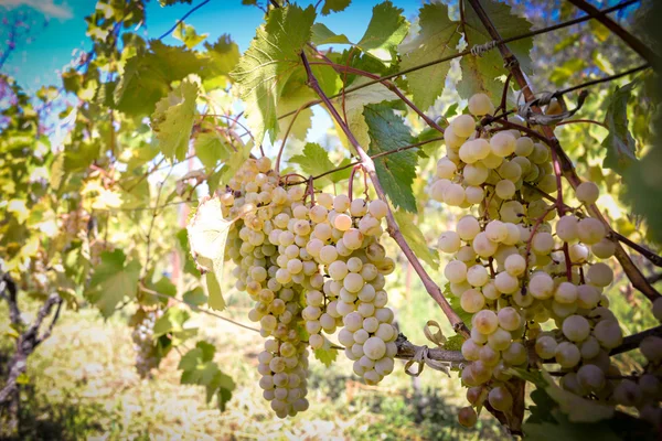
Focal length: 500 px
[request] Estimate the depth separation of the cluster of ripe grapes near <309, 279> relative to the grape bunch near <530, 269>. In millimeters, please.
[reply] How much farther the cluster of ripe grapes near <309, 279> is than the grape bunch near <530, 269> from the camera: 100 millimetres.
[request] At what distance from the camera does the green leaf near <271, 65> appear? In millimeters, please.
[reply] From the lens, the green leaf near <271, 65> is about 497 millimetres away.
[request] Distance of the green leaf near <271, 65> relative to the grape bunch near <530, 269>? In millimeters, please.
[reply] The grape bunch near <530, 269> and the green leaf near <271, 65> sit about 308 millimetres from each other.
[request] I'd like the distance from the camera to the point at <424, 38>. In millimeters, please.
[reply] Looking through the camera, the point at <424, 38> is about 512 millimetres away.
